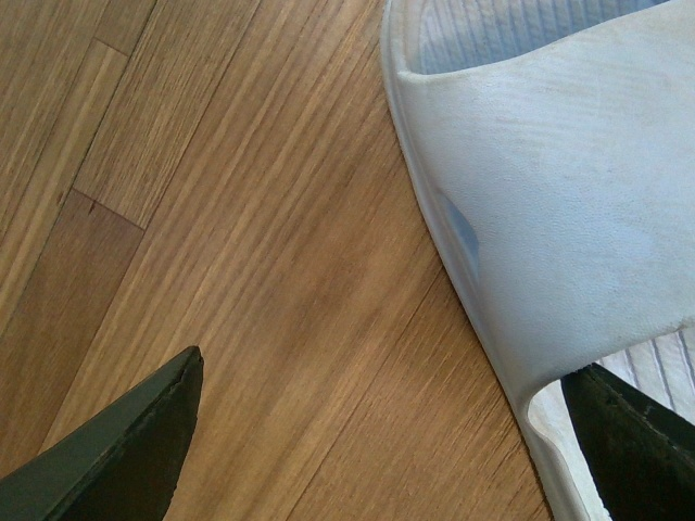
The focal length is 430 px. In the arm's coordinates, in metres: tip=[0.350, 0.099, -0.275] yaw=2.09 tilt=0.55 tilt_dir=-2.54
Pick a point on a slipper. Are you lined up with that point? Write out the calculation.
Slipper: pixel (544, 113)
Going straight down, the gripper lands at: (376, 331)
Offset right in the image ≈ 0.037 m
Offset up in the image ≈ 0.058 m
Image right, in the arm's axes = (cos(yaw), sin(yaw)) = (cos(2.09), sin(2.09)) = (-0.496, 0.868)
Image up, in the arm's axes = (-sin(yaw), cos(yaw)) = (-0.868, -0.496)
Move = offset right × image right + offset up × image up = 0.037 × (-0.496, 0.868) + 0.058 × (-0.868, -0.496) = (-0.069, 0.003) m
Target = tip + move = (0.350, 0.099) + (-0.069, 0.003) = (0.281, 0.102) m
Distance to move = √((-0.069)² + 0.003²) = 0.069 m
Lined up (within 0.02 m)? 0.069 ≥ 0.02, so no
